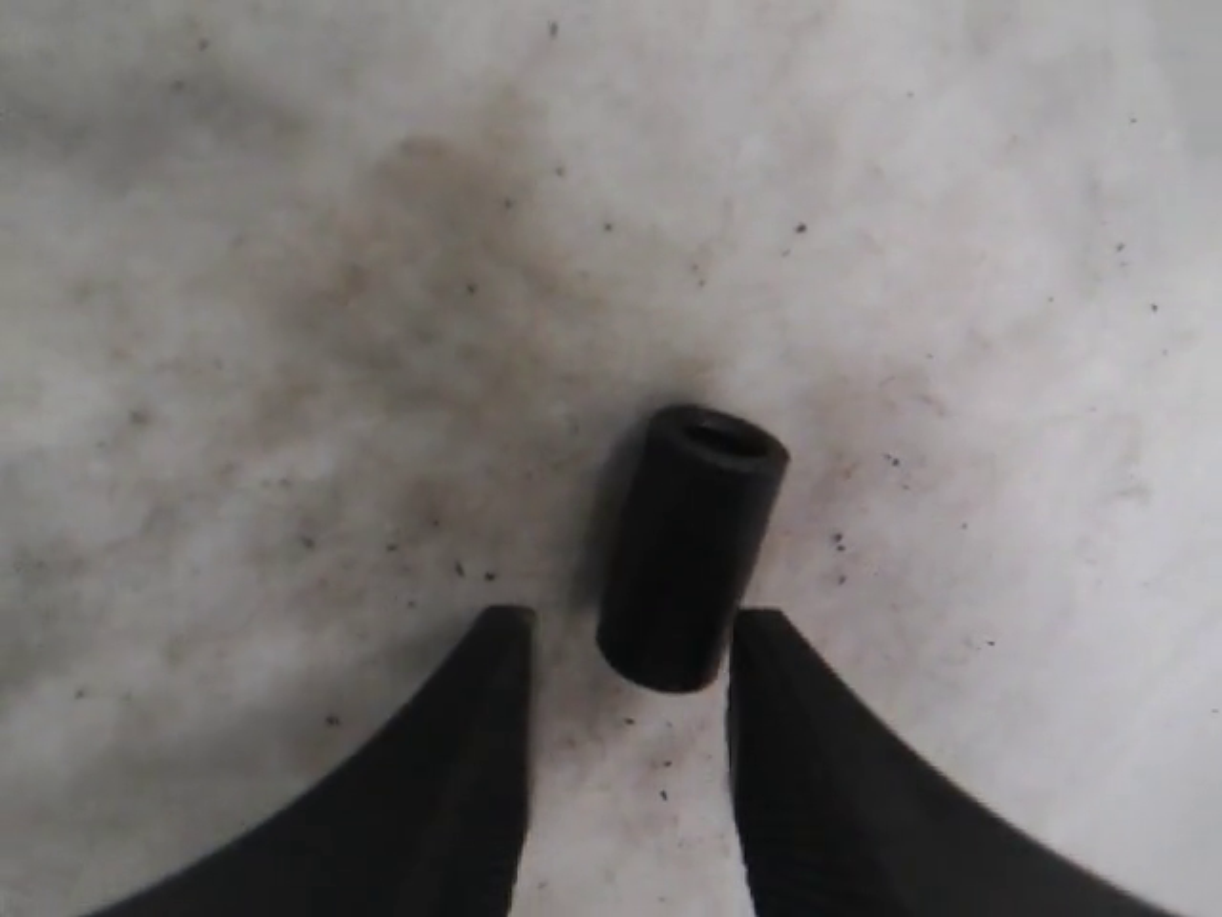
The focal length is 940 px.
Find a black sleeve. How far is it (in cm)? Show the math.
Pixel: (694, 545)
Endpoints: (638, 684), (726, 414)
Apparent span = √((726 - 638)² + (684 - 414)²) = 284 px
Real span ≈ 3.7 cm
Depth = focal length · real span / apparent span = 940 · 3.7 / 284 = 12.2 cm
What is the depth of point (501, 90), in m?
0.09
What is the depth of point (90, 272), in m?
0.08
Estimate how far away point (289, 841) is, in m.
0.07
